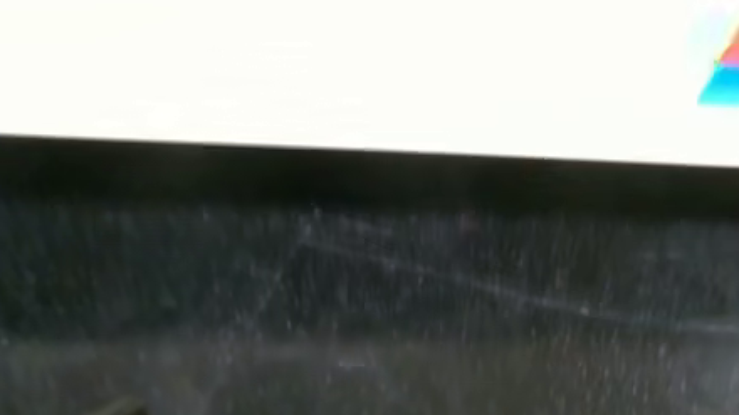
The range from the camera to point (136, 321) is 10 inches.
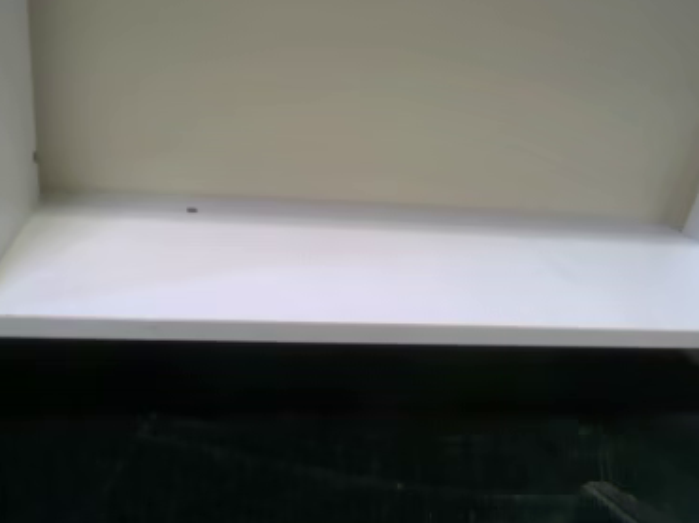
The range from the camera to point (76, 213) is 16 inches.
